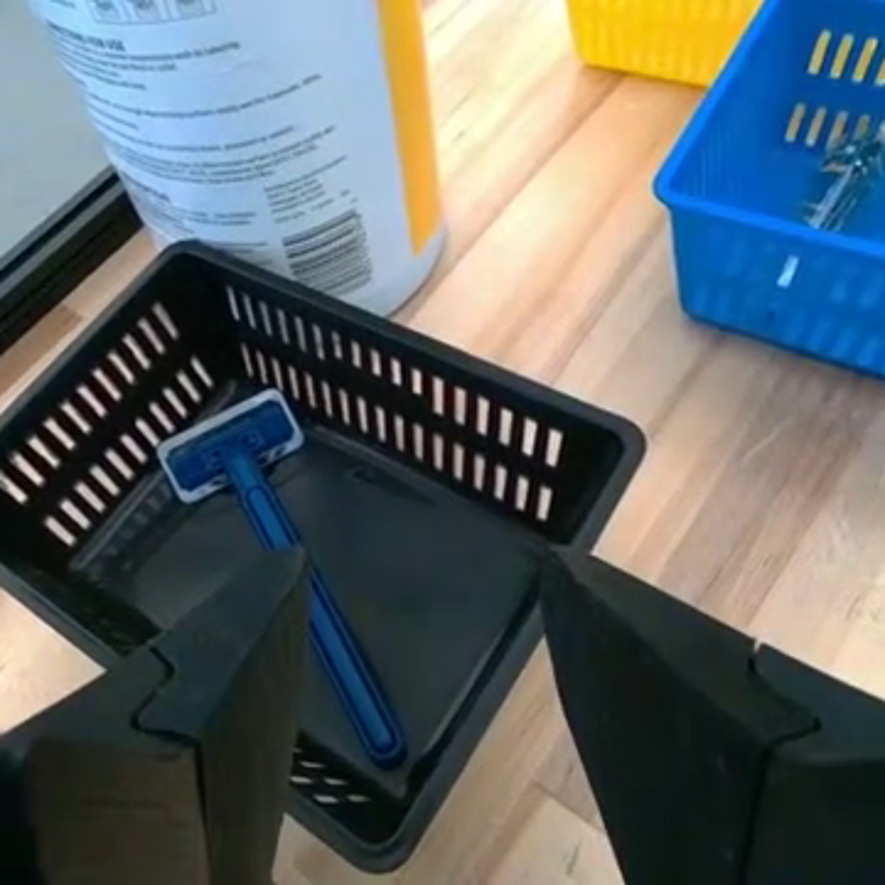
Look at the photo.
For the fingertips to be even with the black tray at (551, 456), the arm must advance 0.10 m.
Aligning the TCP with the black tray at (551, 456) requires a shift to the right.
